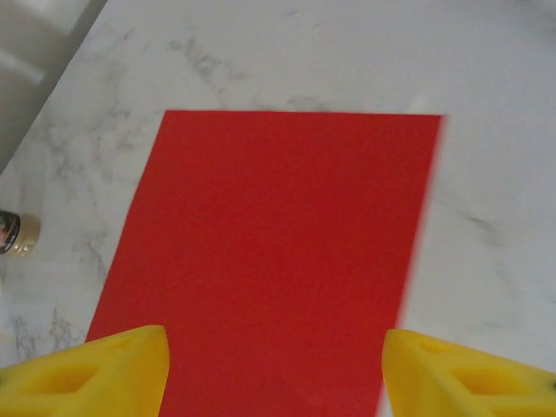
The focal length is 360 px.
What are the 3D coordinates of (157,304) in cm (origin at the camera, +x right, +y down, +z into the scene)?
(-7.5, 6.0, 21.9)

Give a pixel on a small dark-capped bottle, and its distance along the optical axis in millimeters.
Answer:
(5,234), 284 millimeters

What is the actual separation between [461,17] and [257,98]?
0.386 feet

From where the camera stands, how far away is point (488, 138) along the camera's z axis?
15.4 cm

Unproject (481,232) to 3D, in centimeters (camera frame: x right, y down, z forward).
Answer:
(8.4, 1.0, 14.6)

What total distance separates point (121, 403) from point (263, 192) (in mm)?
145

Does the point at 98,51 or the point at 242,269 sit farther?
the point at 98,51

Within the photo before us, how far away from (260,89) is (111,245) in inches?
6.01

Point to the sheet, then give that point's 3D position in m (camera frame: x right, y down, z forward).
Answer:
(274,243), at (-0.002, 0.019, 0.191)

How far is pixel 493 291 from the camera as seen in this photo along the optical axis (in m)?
0.138

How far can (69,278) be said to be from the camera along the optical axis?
26.8cm

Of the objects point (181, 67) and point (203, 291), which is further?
point (181, 67)

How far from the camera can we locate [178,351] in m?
0.202

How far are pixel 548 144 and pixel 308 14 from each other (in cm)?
15.5

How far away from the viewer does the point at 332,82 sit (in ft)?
0.659

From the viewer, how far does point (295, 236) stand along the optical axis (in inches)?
7.32

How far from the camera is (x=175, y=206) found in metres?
0.234

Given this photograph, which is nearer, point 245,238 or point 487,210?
point 487,210

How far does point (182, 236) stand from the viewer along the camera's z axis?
0.224 m
